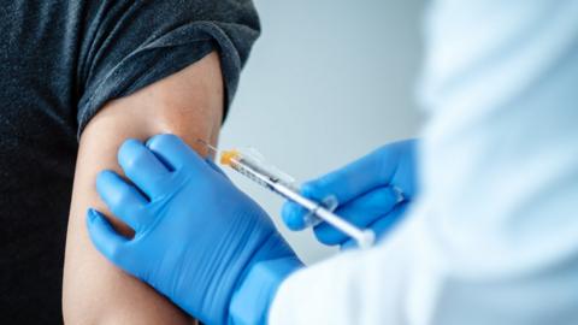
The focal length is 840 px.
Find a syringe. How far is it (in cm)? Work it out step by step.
Position in the image: (289, 191)
Edges: (200, 140), (372, 243)
Span in the image = sqrt((372 - 200)^2 + (243 - 140)^2) = 200 px
Actual span: about 12.4 cm
Distance from the camera = focal length * actual span / span in the image = 840 * 12.4 / 200 = 52.1 cm
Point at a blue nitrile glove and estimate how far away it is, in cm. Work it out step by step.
Position in the image: (363, 193)
Edges: (292, 229), (414, 166)
Span in the image = sqrt((414 - 292)^2 + (229 - 166)^2) = 137 px
Actual span: about 9.1 cm
Distance from the camera = focal length * actual span / span in the image = 840 * 9.1 / 137 = 55.8 cm
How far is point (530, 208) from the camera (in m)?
0.329
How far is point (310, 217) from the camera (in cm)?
49.5
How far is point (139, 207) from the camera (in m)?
0.489
